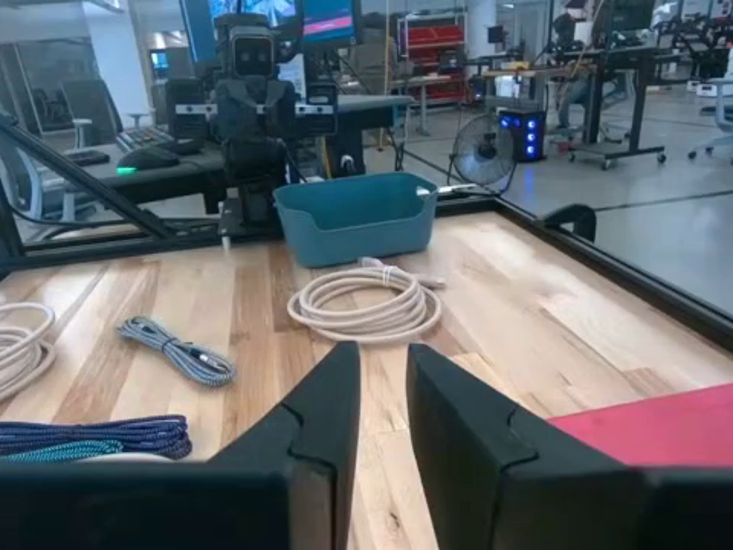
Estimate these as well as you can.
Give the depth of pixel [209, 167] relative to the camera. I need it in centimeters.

97.4 cm

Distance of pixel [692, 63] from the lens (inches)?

204.7 in

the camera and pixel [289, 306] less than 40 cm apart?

no

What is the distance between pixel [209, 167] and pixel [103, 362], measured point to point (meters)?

0.618 m

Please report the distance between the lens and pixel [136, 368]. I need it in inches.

16.7 in

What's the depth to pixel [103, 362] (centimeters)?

43.6 cm

